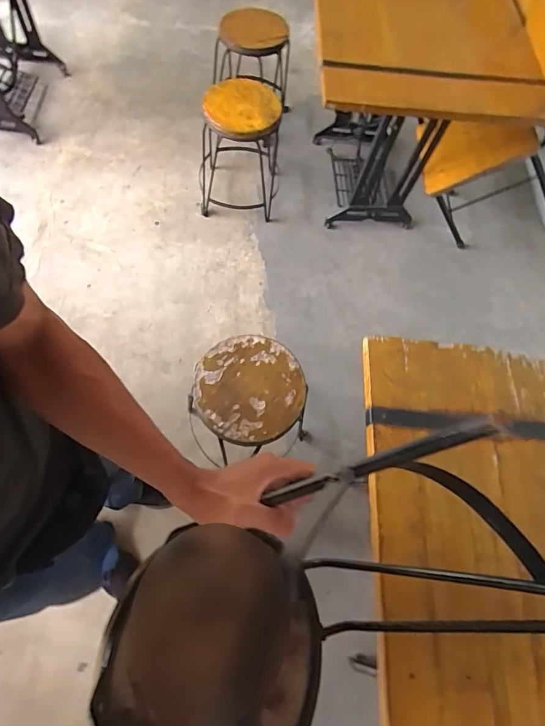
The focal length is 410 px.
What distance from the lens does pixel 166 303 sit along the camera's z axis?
5.249ft

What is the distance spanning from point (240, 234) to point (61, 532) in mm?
1420

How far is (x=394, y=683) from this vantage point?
2.090ft

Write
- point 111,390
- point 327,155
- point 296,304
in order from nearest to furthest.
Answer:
point 111,390
point 296,304
point 327,155

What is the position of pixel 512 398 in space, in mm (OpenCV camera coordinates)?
(445, 60, 803)

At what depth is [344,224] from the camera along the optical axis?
1806 mm

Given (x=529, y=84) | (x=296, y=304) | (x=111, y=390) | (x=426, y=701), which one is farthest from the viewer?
(x=296, y=304)

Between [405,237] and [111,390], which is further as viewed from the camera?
[405,237]

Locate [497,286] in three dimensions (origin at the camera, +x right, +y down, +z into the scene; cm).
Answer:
(93.7, -33.2, 174.8)

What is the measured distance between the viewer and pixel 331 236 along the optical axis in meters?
1.85

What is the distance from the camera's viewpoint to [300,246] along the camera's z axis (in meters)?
1.74

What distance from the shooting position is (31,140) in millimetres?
1670

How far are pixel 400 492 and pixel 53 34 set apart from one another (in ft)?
9.07

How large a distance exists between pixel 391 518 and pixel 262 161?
1.63 meters

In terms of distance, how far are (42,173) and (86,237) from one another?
13.62 inches

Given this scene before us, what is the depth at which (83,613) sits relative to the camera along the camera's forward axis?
1.25 m

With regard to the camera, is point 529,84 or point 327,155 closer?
point 529,84

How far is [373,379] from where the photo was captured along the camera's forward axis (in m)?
0.81

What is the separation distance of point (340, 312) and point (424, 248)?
20.40 inches

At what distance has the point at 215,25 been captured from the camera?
188.8cm

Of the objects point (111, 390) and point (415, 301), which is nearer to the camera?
point (111, 390)

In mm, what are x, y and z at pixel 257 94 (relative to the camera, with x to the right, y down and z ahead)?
(-56, -991, 1426)

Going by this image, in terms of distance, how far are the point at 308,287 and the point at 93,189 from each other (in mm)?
1032
